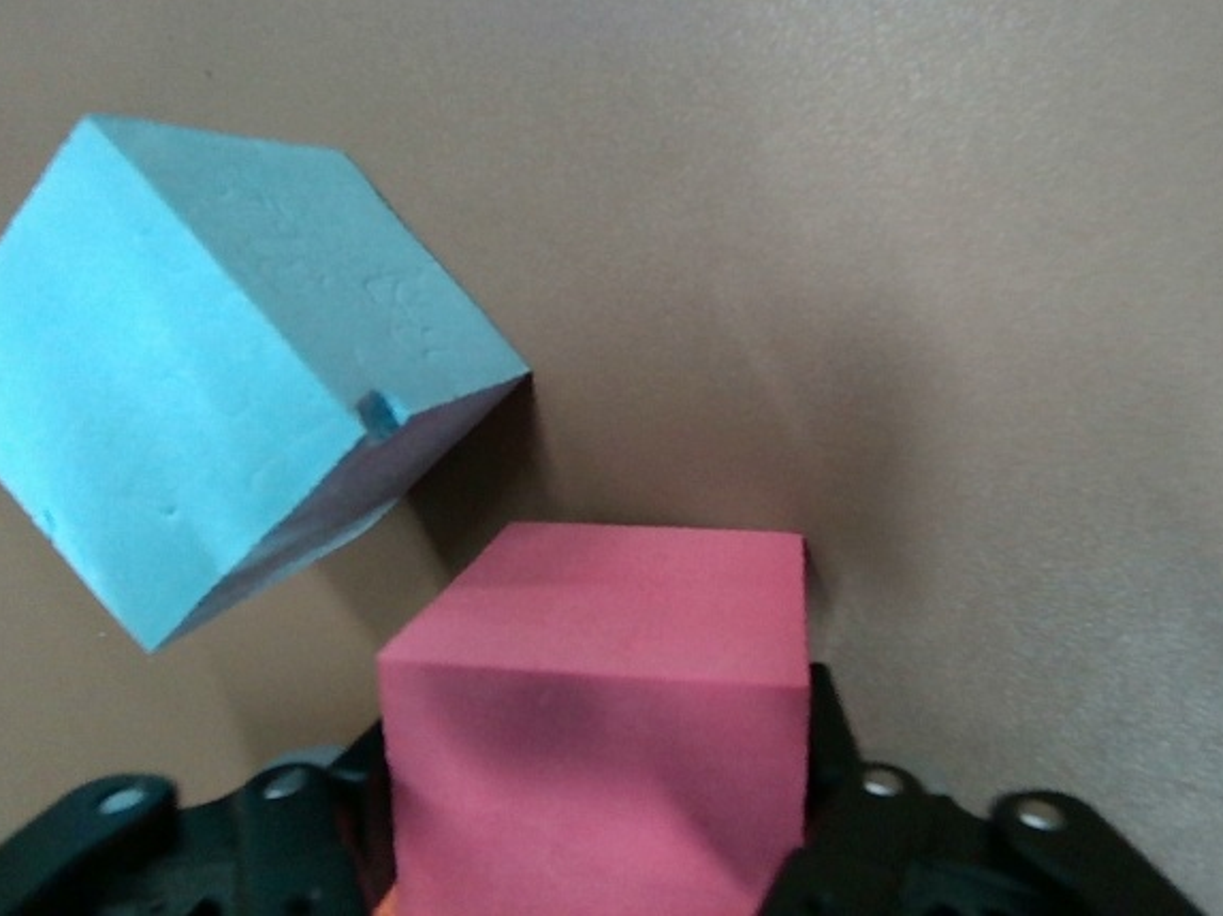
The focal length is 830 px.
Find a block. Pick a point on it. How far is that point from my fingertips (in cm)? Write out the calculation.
Where the fingertips would meet: pixel (627, 725), depth ≈ 16.4 cm
Block: pixel (233, 355), depth ≈ 11.9 cm
Forward = object depth − fingertip depth = 11.9 − 16.4 = -4.5 cm
Right of the fingertips ≈ -5.4 cm
Down from the fingertips ≈ -7.1 cm
Distance = √(forward² + right² + down²) = √((-4.5)² + (-5.4)² + (-7.1)²) = 10.0 cm
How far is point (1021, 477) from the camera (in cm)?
15.2
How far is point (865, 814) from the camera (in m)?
0.11
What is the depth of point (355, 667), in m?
0.20
